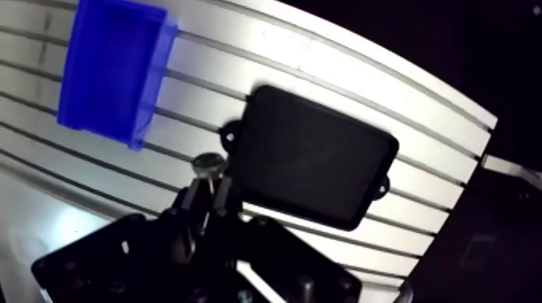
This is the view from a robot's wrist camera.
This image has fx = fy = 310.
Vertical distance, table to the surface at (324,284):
302 mm
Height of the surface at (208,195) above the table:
224 mm
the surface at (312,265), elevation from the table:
292 mm
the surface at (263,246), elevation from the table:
274 mm
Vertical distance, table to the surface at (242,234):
264 mm
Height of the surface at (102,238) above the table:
278 mm
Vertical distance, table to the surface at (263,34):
0 mm
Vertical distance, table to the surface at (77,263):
293 mm
